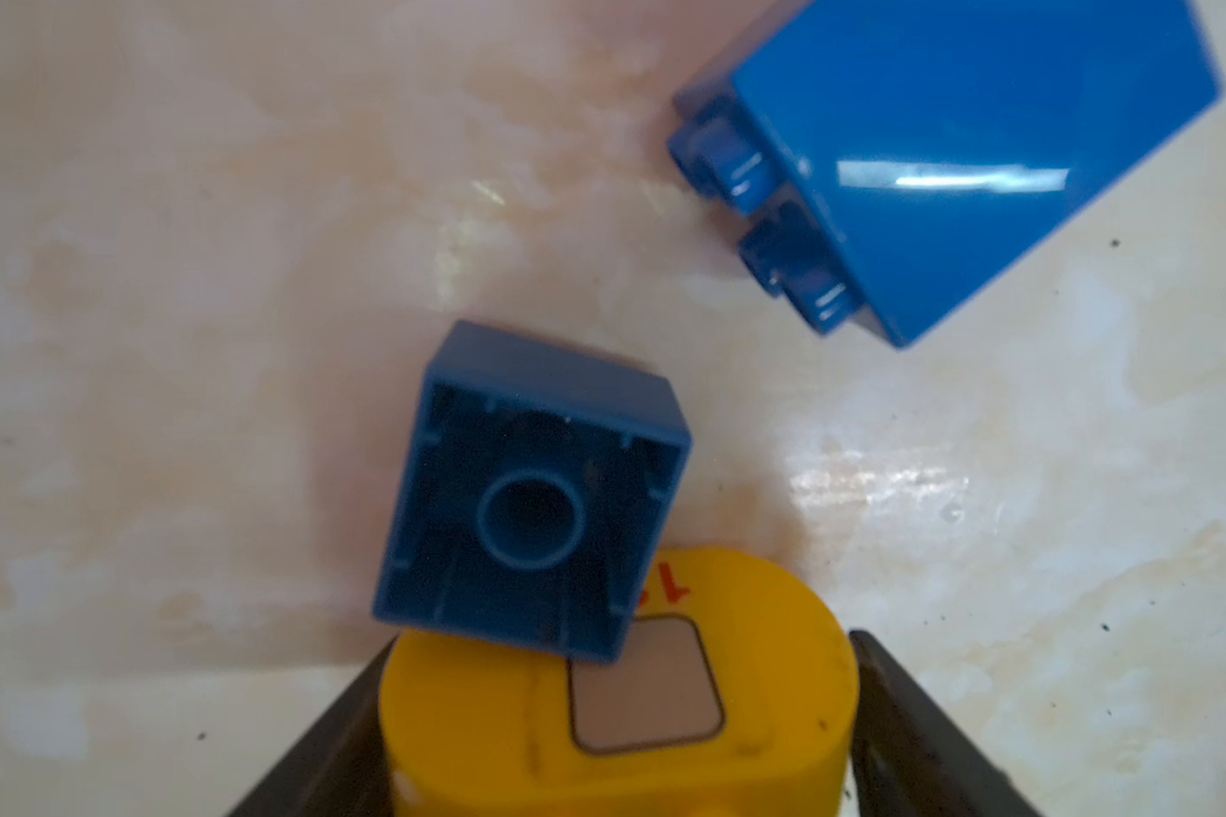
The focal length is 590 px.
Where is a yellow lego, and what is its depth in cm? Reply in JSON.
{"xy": [673, 754], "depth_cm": 6.7}
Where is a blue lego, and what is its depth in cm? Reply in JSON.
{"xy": [934, 101], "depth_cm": 5.3}
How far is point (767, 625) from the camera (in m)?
0.08
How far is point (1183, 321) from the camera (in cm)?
9.9
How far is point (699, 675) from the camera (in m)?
0.08
